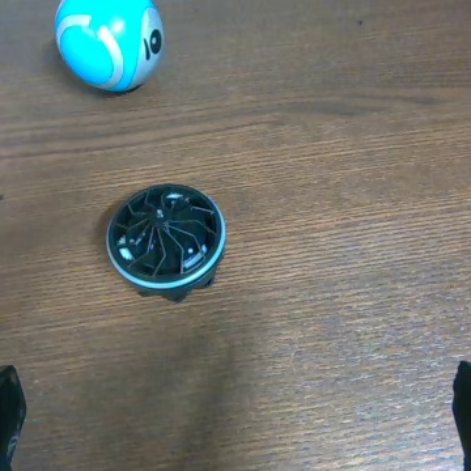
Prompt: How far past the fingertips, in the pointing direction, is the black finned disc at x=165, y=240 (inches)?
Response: Only counting the approach direction, the black finned disc at x=165, y=240 is forward of the fingertip plane by 3.7 inches.

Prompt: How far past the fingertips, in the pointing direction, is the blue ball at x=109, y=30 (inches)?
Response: Only counting the approach direction, the blue ball at x=109, y=30 is forward of the fingertip plane by 6.7 inches.

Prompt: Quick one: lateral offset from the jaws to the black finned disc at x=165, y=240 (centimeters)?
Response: Taken left-right from the claw, the black finned disc at x=165, y=240 is located 2.7 centimeters to the left.

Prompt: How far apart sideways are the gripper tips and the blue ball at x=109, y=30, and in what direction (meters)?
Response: Laterally, the blue ball at x=109, y=30 lies away from the gripper tips by 0.062 meters to the left.

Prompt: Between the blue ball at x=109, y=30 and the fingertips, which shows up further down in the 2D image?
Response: The fingertips are further down in the 2D image.

